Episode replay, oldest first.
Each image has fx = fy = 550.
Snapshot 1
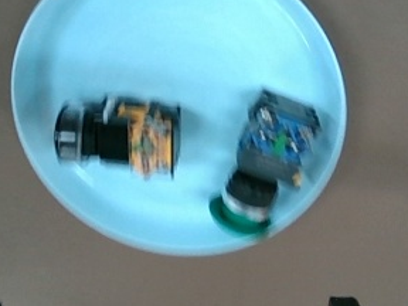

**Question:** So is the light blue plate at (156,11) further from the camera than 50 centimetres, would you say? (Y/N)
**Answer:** N.

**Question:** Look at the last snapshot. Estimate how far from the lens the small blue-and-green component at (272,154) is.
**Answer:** 29.3 centimetres.

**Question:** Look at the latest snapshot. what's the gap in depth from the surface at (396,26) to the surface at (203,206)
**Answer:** 6.0 centimetres.

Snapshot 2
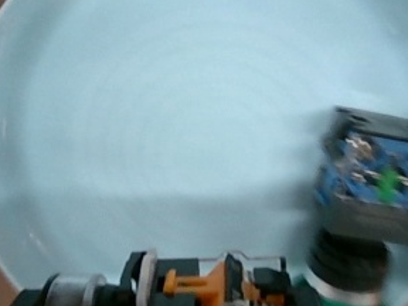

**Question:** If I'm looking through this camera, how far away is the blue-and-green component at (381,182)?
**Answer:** 18.7 centimetres.

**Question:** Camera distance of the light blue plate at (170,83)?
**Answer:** 20.2 centimetres.

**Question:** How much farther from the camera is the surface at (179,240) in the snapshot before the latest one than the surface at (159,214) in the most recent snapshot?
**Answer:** 12.3 centimetres.

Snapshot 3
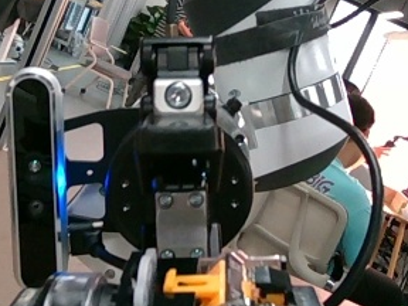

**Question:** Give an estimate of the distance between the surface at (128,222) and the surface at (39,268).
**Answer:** 4.2 centimetres.

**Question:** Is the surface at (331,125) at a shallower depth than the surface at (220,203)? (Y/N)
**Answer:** N.

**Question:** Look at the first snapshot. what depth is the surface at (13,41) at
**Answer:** 31.0 centimetres.

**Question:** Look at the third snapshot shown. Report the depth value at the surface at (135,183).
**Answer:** 23.3 centimetres.

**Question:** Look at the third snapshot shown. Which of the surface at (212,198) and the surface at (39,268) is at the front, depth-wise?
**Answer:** The surface at (212,198).

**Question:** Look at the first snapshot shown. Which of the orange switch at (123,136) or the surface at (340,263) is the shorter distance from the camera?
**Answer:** The orange switch at (123,136).

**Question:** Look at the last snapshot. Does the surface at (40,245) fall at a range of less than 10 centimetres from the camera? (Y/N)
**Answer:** N.

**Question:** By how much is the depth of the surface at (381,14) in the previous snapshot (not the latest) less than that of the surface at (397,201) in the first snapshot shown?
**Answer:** 14.3 centimetres.

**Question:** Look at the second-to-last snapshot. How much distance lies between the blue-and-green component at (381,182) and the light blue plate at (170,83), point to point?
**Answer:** 8.2 centimetres.

